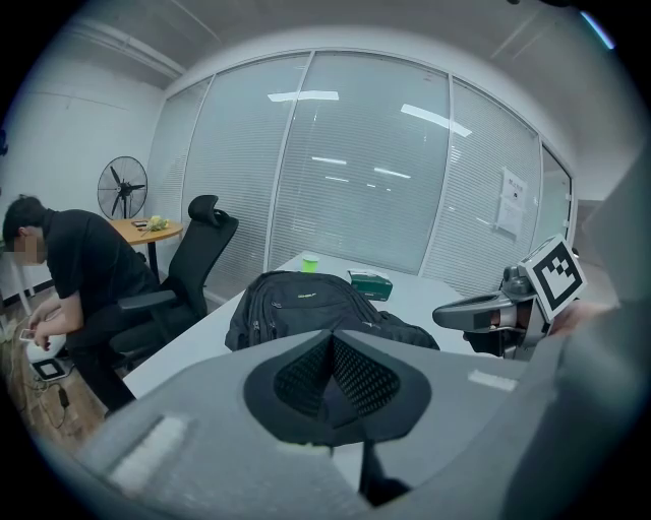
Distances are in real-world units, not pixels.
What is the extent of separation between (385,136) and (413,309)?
991 mm

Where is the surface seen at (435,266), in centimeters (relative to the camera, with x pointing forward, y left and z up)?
(91.3, -73.4, -6.1)

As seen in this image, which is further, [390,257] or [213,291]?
[213,291]

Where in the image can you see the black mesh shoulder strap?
(334,377)

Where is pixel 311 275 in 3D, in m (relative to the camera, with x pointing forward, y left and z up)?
(0.451, 0.046, -0.054)

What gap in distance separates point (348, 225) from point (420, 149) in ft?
2.27

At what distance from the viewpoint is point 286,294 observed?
0.38 meters

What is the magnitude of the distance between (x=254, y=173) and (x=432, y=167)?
119.7 cm

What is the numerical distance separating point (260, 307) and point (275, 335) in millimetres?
84

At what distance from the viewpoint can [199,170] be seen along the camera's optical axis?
3.294 ft

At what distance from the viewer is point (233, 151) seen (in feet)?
3.06

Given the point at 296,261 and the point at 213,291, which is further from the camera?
the point at 213,291

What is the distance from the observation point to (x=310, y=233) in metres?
1.00

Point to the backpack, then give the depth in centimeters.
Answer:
(301, 306), 36.4 centimeters

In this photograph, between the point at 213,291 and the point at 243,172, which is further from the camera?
the point at 213,291

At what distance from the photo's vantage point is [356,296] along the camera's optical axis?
42.2cm

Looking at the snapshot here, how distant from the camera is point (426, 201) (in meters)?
0.84

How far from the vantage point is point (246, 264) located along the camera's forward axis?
1.13 meters

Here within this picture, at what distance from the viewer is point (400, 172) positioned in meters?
0.82
